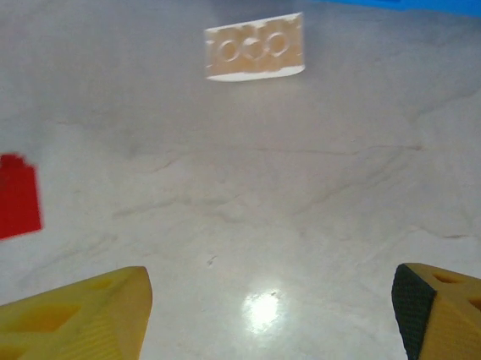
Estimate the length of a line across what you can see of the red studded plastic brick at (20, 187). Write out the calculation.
Physical span ≈ 4.3 cm
Edges: (20, 156), (20, 234)
Span in the image = 234 − 156 = 78 px
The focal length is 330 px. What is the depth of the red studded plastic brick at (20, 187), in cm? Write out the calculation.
Distance from the camera = focal length × physical span ÷ span in the image = 330 × 4.3 ÷ 78 = 18.2 cm
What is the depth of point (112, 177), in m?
0.271
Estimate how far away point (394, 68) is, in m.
0.198
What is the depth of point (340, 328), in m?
0.211
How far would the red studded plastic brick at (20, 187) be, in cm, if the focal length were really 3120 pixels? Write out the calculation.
Distance from the camera = focal length × physical span ÷ span in the image = 3120 × 4.3 ÷ 78 = 172.0 cm
